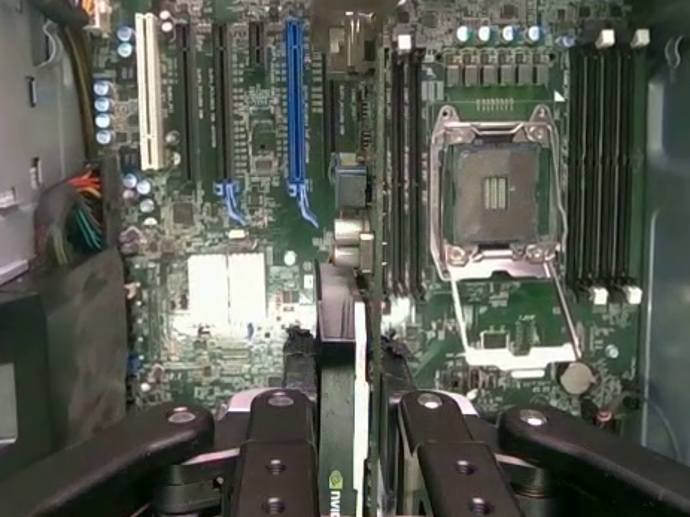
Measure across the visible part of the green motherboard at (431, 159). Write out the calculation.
Actual span ≈ 30.2 cm
Opposite edges: (121, 159), (640, 159)
Apparent span = 640 - 121 = 519 px
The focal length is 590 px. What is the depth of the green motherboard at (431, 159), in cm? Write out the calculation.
Distance = focal length * actual span / apparent span = 590 * 30.2 / 519 = 34.3 cm
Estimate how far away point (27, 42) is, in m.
0.273
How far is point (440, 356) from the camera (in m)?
0.352
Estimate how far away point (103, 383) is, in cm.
28.9
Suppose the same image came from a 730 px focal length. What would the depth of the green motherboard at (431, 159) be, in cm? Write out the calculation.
Distance = focal length * actual span / apparent span = 730 * 30.2 / 519 = 42.5 cm
